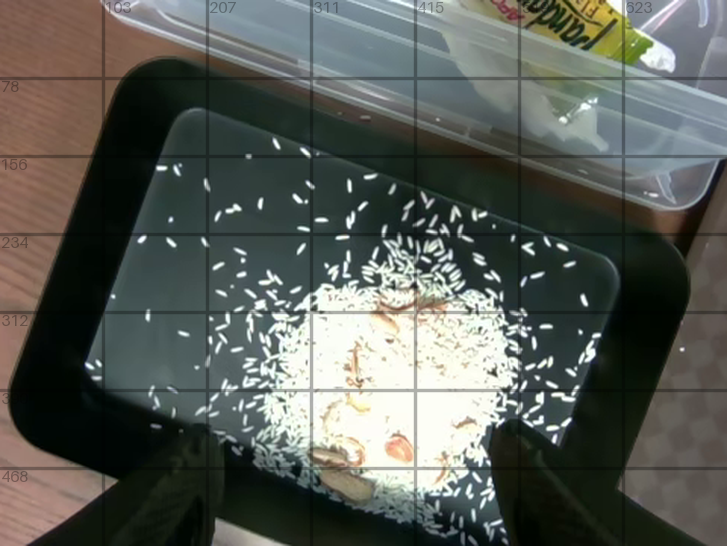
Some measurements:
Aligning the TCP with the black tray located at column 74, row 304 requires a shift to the left.
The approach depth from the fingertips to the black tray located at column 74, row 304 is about 13.8cm.
